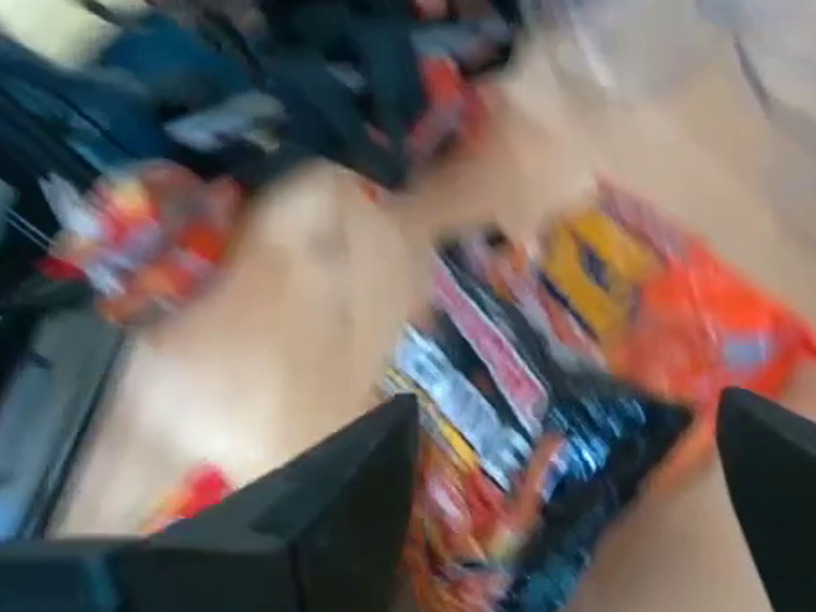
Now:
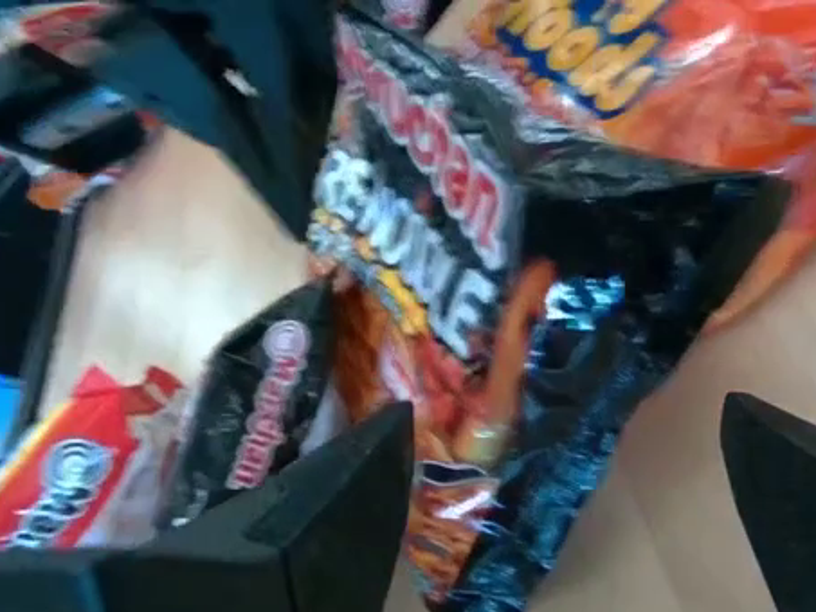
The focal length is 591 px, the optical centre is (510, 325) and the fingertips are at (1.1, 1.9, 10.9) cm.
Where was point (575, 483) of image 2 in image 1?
[564, 581]
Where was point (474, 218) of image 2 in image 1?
[517, 399]
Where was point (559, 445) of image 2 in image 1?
[556, 551]
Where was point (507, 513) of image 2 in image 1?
[516, 599]
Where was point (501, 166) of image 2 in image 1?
[537, 371]
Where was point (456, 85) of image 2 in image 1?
[513, 318]
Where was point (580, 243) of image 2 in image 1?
[580, 424]
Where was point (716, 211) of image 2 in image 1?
[661, 420]
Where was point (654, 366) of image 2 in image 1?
[620, 505]
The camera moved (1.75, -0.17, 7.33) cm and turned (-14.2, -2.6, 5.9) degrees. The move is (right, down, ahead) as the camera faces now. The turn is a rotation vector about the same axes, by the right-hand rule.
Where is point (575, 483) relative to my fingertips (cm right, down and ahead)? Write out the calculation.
Match in image 1: (564, 581)
Lens distortion: small
Without the rotation = (564, 581) rotated by (14.2, 2.6, -5.9) degrees = (604, 414)
Parallax in y = 414 - 483 = -69 px
Pixels from centre = 414 - 325 = 89 px
Depth = (focal length · move down - pixels from centre · move ahead) / parallax = (591 · (-0.17) - 89 · 7.33) / (-69) = (-100.47 - 652.37) / (-69) = -752.84 / (-69) = 10.9 cm
Right of the camera = (x - centre x) · depth / focal length = (575 - 510) · 10.9 / 591 = 1.2 cm
Down from the camera = (y - centre y) · depth / focal length = (483 - 325) · 10.9 / 591 = 2.9 cm
Offset = (right, down, depth) - fingertips = (1.2, 2.9, 10.9) - (1.1, 1.9, 10.9) = (0.1, 1.0, 0.0) cm
Between the fingers? yes
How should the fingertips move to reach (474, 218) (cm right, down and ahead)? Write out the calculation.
Match in image 1: (517, 399)
Lens distortion: small
Without the rotation = (517, 399) rotated by (14.2, 2.6, -5.9) degrees = (544, 249)
Parallax in x = 544 - 474 = 70 px
Pixels from centre = 544 - 510 = 34 px
Depth = (focal length · move right - pixels from centre · move ahead) / parallax = (591 · 1.75 - 34 · 7.33) / 70 = (1034.25 - 249.22) / 70 = 785.03 / 70 = 11.2 cm
Right of the camera = (x - centre x) · depth / focal length = (474 - 510) · 11.2 / 591 = -0.7 cm
Down from the camera = (y - centre y) · depth / focal length = (218 - 325) · 11.2 / 591 = -2.0 cm
Offset = (right, down, depth) - fingertips = (-0.7, -2.0, 11.2) - (1.1, 1.9, 10.9) = (-1.8, -3.9, 0.3) cm
Between the fingers? no
